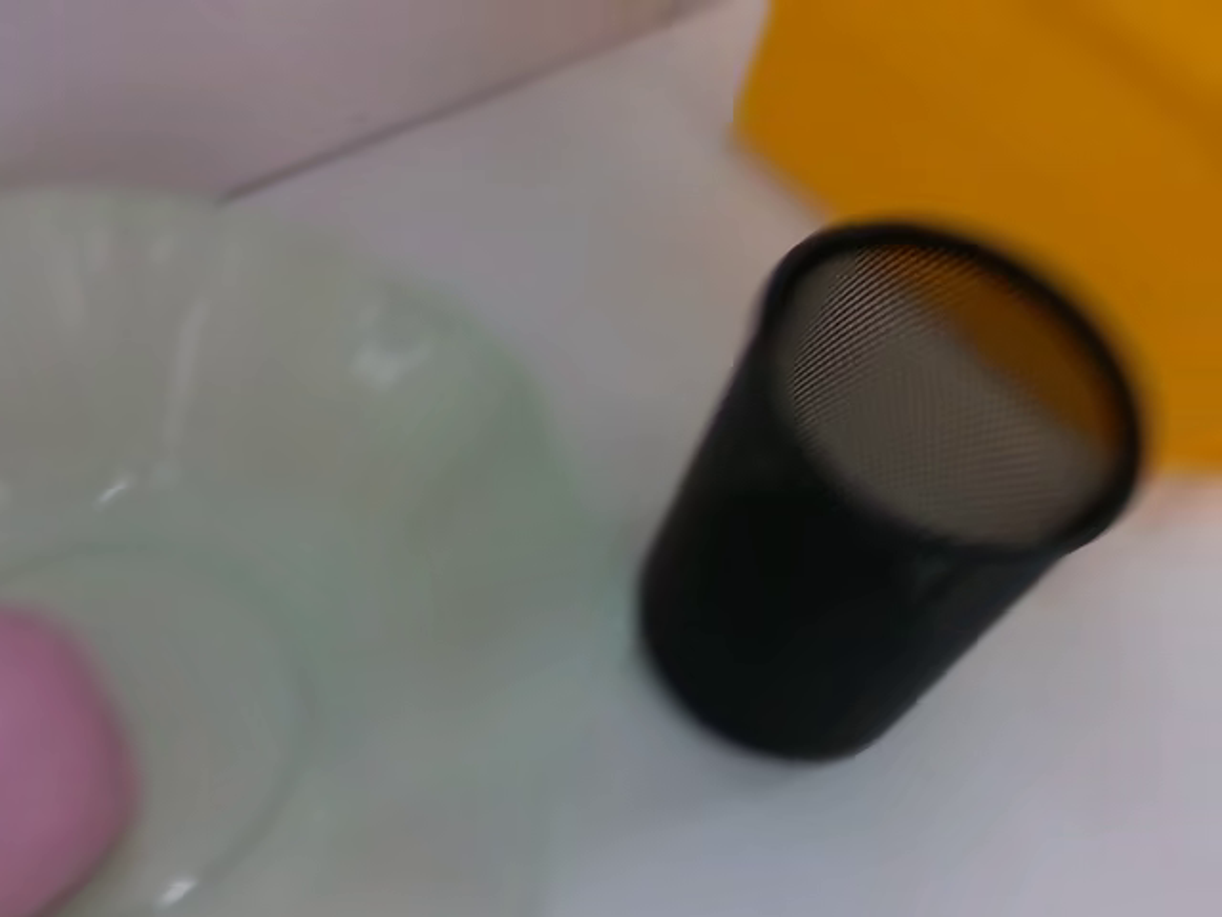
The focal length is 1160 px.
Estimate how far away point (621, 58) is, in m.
0.44
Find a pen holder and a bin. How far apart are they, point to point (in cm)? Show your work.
Pen holder: pixel (900, 518), depth ≈ 21.0 cm
Bin: pixel (995, 174), depth ≈ 35.0 cm
Difference across the image ≈ 11.6 cm
Depth difference = 35.0 - 21.0 = 14.0 cm
Total distance = √(difference across the image² + depth difference²) = √(11.6² + 14.0²) = 18.2 cm
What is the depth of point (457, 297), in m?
0.35
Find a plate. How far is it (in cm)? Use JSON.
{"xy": [287, 478], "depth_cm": 30.2}
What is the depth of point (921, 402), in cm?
26.6
